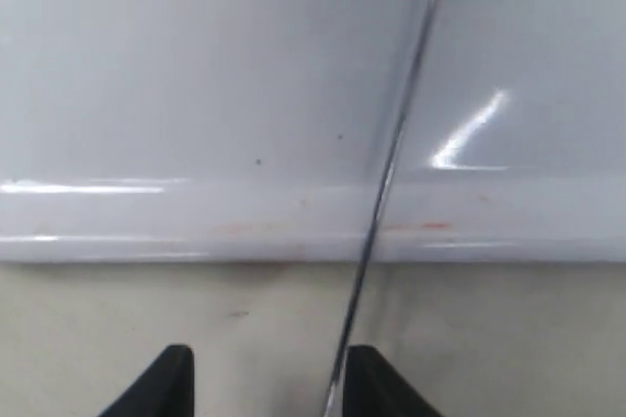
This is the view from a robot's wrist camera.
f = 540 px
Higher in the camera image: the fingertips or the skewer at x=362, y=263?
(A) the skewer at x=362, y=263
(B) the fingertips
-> (A) the skewer at x=362, y=263
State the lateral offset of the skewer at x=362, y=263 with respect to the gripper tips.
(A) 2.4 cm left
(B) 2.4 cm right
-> (B) 2.4 cm right
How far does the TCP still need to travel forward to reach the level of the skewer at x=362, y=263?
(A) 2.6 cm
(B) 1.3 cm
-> (A) 2.6 cm
